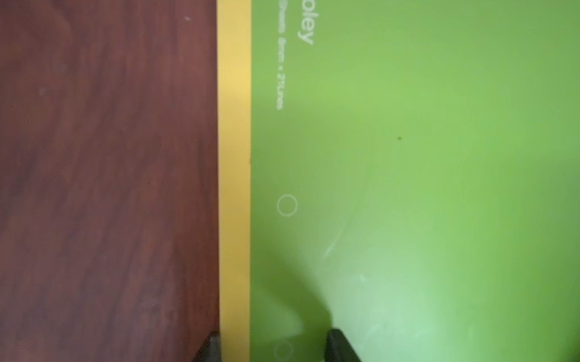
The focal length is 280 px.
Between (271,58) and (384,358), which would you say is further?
(384,358)

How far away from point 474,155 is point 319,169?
0.054 m

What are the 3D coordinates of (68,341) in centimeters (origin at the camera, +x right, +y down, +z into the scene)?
(-7.5, 5.0, 9.2)

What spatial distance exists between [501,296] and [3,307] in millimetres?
172

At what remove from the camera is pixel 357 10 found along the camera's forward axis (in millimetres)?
86

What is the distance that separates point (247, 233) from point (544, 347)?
4.88 inches

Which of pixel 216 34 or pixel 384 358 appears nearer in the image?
pixel 216 34

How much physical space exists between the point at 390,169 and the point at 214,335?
76 mm

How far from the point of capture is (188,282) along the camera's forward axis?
0.095m

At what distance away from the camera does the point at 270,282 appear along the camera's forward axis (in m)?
0.096

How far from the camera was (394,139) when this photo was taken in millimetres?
93

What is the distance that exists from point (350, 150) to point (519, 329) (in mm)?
94

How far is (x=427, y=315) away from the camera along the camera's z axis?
0.344 feet

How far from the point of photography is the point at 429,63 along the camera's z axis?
0.300ft

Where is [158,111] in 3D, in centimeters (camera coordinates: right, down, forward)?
(-4.1, -2.0, 8.6)

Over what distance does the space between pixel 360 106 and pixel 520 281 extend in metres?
0.087

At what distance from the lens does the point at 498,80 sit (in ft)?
0.314

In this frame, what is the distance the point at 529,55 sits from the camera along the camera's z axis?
0.096 m

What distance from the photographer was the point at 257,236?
93mm

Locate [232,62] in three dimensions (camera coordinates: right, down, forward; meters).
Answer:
(-0.018, -0.034, 0.084)
